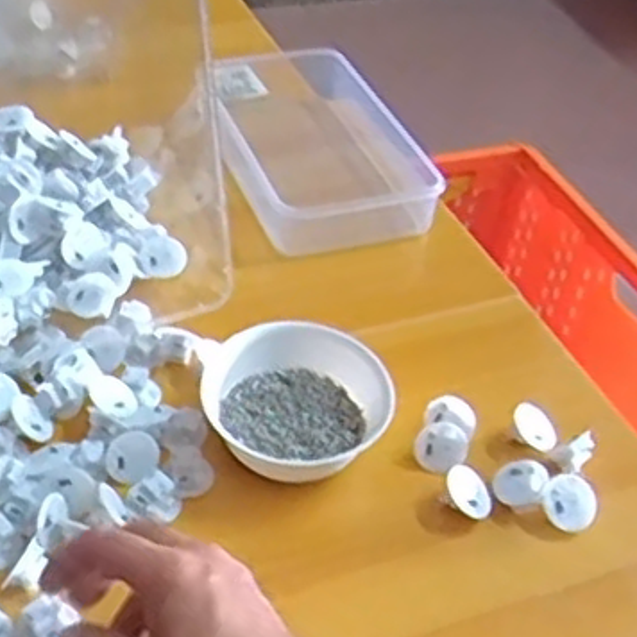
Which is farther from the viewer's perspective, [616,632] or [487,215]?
[487,215]

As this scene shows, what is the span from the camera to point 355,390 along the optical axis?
2.137 ft

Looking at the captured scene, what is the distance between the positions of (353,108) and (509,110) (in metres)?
1.077

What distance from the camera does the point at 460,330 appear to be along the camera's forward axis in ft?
2.418

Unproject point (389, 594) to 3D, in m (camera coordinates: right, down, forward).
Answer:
(0.039, 0.155, 0.583)

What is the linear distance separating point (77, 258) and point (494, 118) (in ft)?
4.569

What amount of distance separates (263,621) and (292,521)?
147mm

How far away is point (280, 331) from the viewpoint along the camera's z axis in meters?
0.655

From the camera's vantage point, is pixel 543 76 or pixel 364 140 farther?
pixel 543 76

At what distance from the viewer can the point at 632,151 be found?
1826 millimetres

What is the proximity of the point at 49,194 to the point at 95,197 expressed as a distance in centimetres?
3.3

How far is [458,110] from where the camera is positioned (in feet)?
6.418

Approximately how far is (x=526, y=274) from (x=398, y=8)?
2.811ft

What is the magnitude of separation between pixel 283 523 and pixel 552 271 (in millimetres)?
733

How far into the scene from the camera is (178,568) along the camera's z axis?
0.465 metres

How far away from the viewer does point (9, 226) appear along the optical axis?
2.189 feet

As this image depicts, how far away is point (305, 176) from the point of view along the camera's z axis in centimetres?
86.8

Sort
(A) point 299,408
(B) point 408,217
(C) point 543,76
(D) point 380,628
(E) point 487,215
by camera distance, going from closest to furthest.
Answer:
(D) point 380,628, (A) point 299,408, (B) point 408,217, (E) point 487,215, (C) point 543,76

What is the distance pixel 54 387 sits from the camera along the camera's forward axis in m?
0.631

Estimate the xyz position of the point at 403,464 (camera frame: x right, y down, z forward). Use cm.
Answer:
(5.2, 9.1, 64.6)

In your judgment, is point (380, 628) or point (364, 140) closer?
point (380, 628)

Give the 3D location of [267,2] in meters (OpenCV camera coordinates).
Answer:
(-0.104, -0.644, 2.017)

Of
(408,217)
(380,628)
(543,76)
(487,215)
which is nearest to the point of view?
(380,628)
